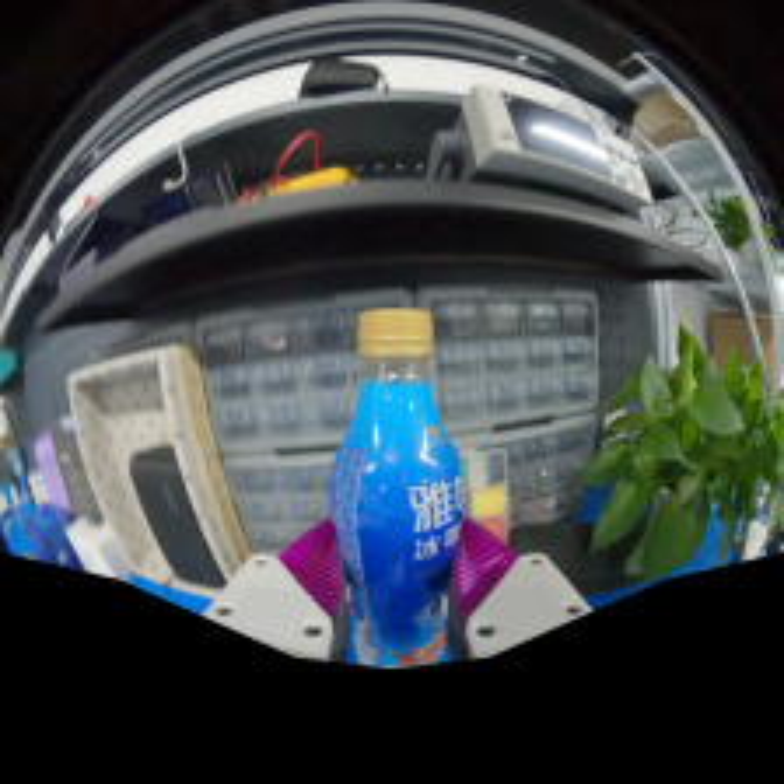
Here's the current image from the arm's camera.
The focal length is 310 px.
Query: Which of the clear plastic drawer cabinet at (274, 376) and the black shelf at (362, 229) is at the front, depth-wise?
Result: Checking the clear plastic drawer cabinet at (274, 376) against the black shelf at (362, 229), the one with less depth is the black shelf.
